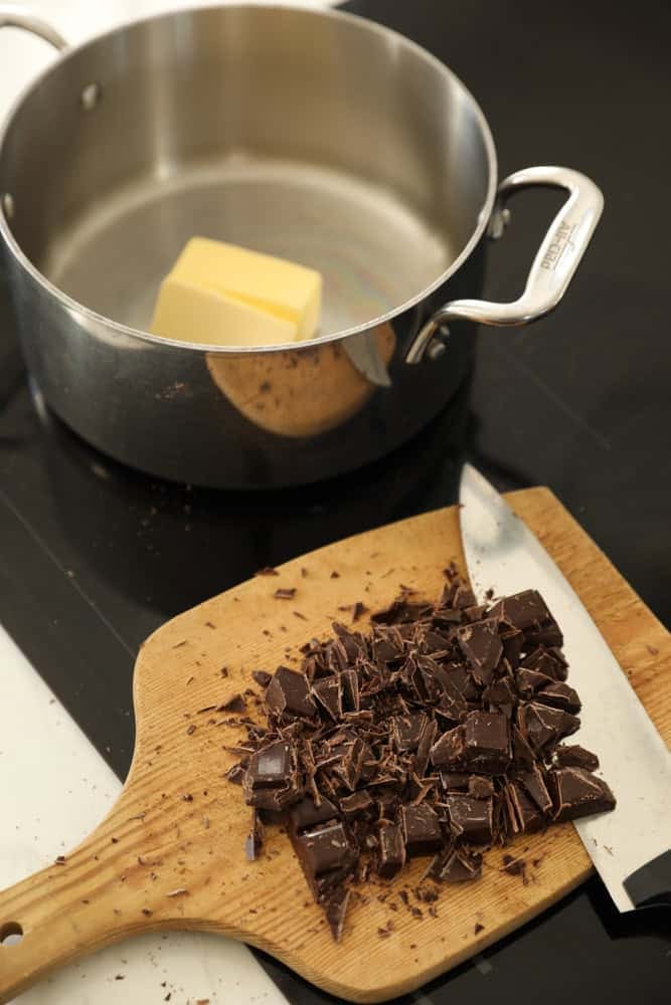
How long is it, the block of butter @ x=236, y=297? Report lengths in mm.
69 mm
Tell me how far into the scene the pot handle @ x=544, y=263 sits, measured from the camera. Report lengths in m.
0.73 m
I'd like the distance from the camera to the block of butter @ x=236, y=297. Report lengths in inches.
32 in
